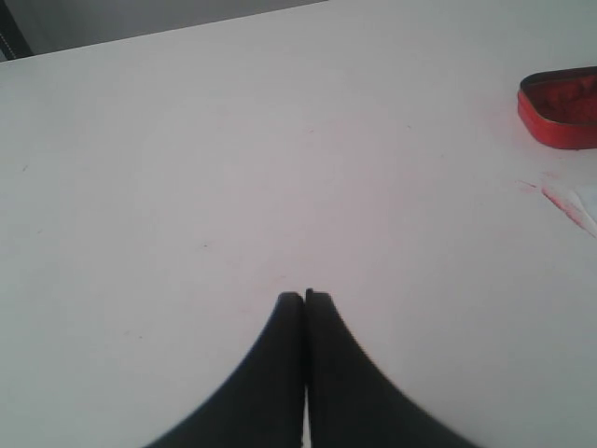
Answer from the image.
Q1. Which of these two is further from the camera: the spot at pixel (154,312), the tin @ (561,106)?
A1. tin @ (561,106)

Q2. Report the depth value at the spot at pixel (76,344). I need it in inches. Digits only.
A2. 11.9

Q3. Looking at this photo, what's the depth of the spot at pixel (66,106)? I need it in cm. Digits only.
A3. 57.9

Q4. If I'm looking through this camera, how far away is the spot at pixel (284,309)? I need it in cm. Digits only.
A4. 10.5

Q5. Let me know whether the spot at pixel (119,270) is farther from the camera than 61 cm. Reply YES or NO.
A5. NO.

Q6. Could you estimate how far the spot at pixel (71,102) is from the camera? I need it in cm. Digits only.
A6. 58.6

